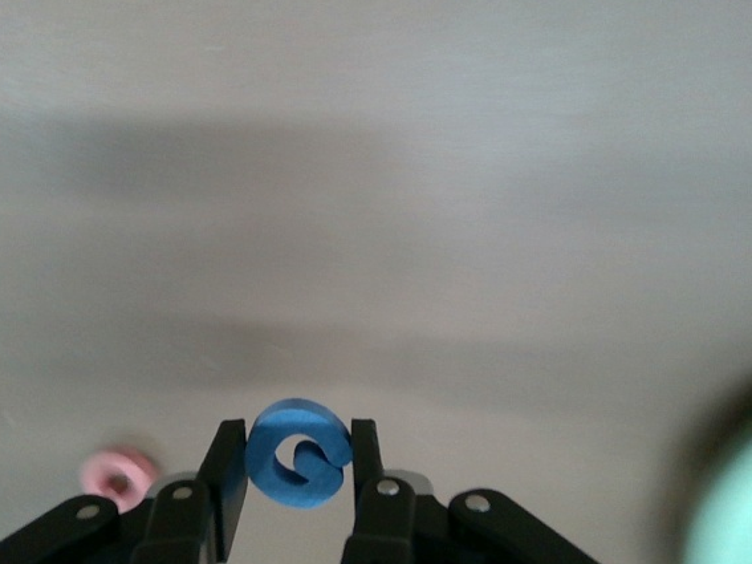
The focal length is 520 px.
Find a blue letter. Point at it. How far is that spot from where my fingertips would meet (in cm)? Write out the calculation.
Where the fingertips would meet: at (296, 446), depth: about 16.4 cm
Blue letter: at (299, 455), depth: about 15.2 cm
Forward = object depth - fingertip depth = 15.2 - 16.4 = -1.2 cm
Right of the fingertips: about 0.1 cm
Down from the fingertips: about -0.2 cm
Total distance = sqrt(forward^2 + right^2 + down^2) = sqrt((-1.2)^2 + 0.1^2 + (-0.2)^2) = 1.2 cm
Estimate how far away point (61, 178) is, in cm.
22.0
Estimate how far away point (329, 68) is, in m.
0.206
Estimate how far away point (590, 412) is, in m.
0.239
